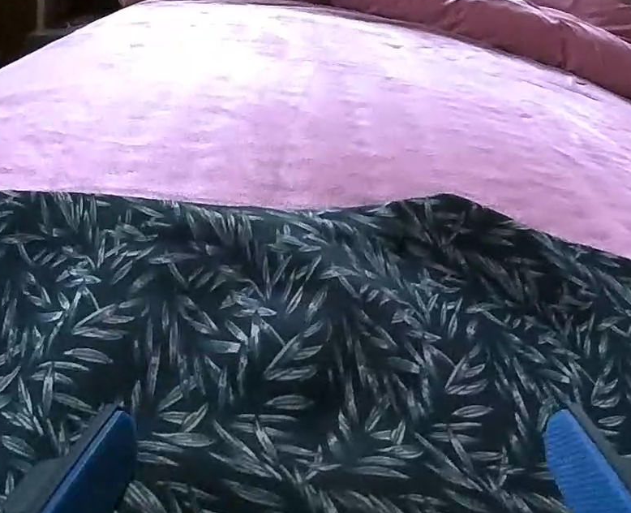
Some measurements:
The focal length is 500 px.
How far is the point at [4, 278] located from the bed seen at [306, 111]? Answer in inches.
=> about 9.8 inches
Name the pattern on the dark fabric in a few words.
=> pale leaf print
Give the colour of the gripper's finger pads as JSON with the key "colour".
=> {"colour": "blue"}
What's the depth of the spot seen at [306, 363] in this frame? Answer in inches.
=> about 6.0 inches
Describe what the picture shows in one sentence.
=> A gripper's two fingers point towards a dark printed fabric spread over a light pink surface that looks like a bed, with darker pink fabric at the far edge.
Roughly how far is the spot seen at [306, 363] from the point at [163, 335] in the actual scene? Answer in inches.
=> about 1.8 inches
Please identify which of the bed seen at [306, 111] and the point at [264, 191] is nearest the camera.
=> the point at [264, 191]
